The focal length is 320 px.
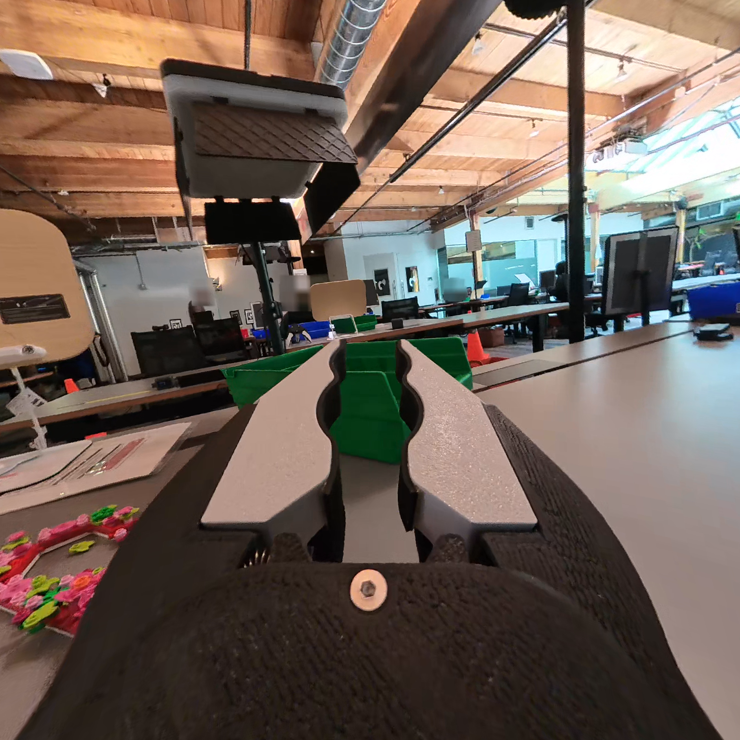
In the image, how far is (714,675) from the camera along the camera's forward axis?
0.128 m

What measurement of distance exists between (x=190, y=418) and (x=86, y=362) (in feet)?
19.748

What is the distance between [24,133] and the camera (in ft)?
10.721

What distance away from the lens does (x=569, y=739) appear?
0.121ft

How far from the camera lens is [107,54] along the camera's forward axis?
2.491 metres

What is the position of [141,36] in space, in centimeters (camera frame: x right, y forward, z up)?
(-183.2, 254.6, 266.8)

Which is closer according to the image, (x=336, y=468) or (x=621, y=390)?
(x=336, y=468)

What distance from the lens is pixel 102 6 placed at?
2434 millimetres

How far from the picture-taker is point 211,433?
0.506 m

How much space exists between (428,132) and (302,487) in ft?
19.334

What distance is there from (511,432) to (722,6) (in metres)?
5.958

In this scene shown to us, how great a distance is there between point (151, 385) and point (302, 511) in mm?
2157

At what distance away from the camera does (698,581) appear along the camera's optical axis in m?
0.166

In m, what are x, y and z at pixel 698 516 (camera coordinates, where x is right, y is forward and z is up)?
(0.218, 0.209, -0.097)

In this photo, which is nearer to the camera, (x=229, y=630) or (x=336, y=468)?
(x=229, y=630)

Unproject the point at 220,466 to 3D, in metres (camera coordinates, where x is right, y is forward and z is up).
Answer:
(-0.036, 0.076, -0.023)

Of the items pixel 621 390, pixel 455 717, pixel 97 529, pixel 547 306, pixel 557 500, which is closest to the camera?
pixel 455 717

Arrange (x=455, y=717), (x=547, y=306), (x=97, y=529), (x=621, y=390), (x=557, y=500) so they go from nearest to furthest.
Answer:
(x=455, y=717)
(x=557, y=500)
(x=97, y=529)
(x=621, y=390)
(x=547, y=306)

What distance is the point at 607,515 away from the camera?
222mm

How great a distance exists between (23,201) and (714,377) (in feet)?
24.401

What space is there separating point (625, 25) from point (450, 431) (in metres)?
5.031

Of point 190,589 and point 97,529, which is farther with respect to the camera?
point 97,529

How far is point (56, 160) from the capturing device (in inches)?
167.28
